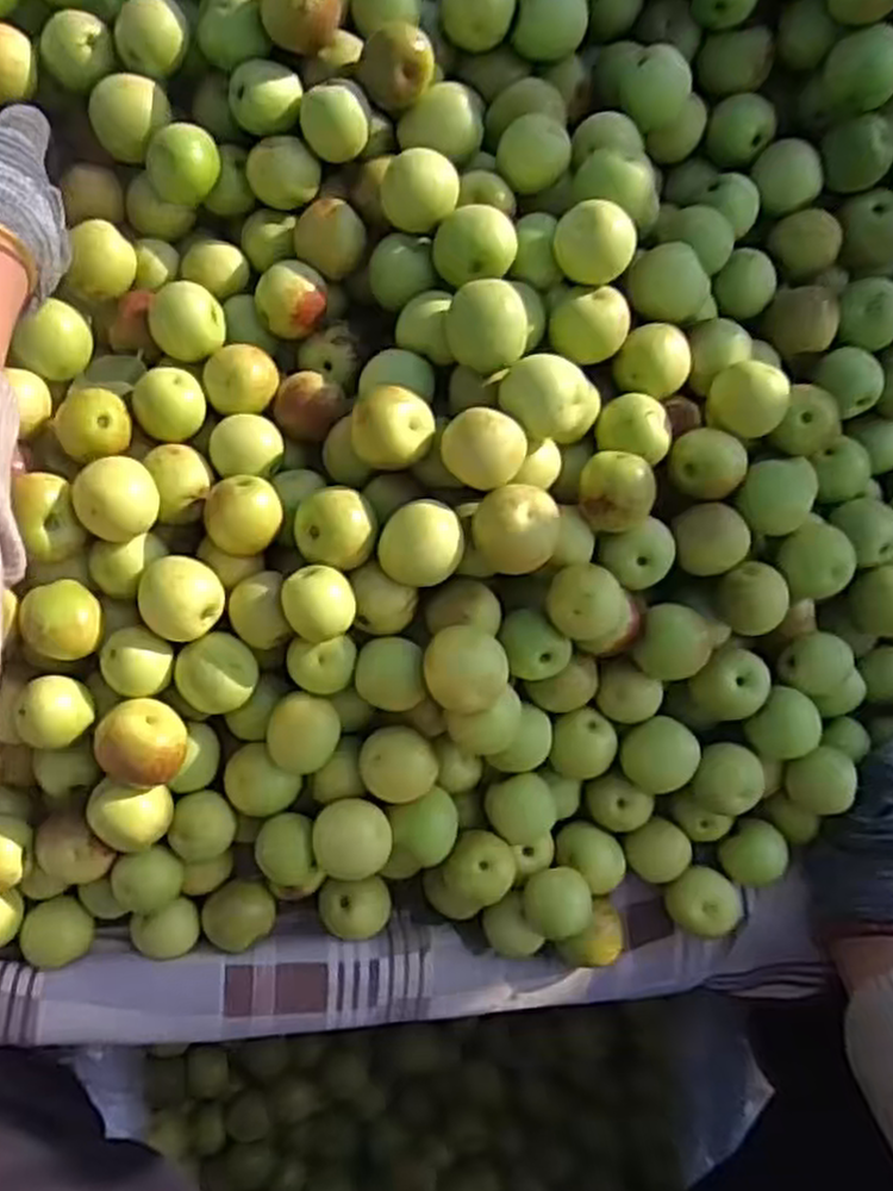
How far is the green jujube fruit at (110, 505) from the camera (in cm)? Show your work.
Endpoints: (71, 499), (160, 499)
Actual size ≈ 3.7 cm
Size in the image = 160 - 71 = 89 px
Focal length ≈ 890 px
Distance = focal length * actual size / size in the image = 890 * 3.7 / 89 = 37.0 cm
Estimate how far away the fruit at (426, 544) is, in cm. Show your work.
Endpoints: (421, 499), (421, 588)
Actual size ≈ 3.7 cm
Size in the image = 588 - 499 = 89 px
Distance = focal length * actual size / size in the image = 890 * 3.7 / 89 = 37.0 cm
